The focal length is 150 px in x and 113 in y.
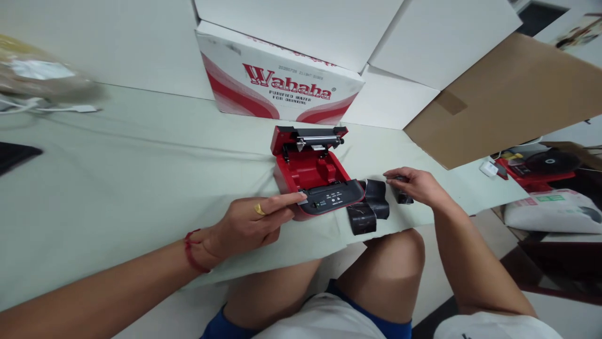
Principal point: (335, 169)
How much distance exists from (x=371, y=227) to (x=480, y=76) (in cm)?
69.4

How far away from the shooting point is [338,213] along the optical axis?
0.325 metres

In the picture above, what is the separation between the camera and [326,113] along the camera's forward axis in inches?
17.80

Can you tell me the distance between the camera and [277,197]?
0.174 m

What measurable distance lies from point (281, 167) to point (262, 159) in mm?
104

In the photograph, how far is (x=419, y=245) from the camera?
13.67 inches

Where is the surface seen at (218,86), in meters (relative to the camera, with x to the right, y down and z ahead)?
(-0.247, -0.233, 0.315)

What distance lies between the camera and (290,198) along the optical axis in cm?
18.7

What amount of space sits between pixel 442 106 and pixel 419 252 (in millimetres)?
633

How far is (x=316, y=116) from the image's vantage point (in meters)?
0.459

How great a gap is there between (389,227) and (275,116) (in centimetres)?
48.9

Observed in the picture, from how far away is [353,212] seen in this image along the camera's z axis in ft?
1.065

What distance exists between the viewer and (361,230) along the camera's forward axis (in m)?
0.312

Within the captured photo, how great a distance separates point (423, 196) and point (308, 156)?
0.823ft

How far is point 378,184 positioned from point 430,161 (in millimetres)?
390

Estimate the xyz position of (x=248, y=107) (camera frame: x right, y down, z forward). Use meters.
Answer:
(-0.221, -0.211, 0.378)

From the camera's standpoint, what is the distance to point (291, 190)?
23.4 cm

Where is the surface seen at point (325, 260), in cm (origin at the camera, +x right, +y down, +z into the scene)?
(-4.7, 54.9, 67.8)
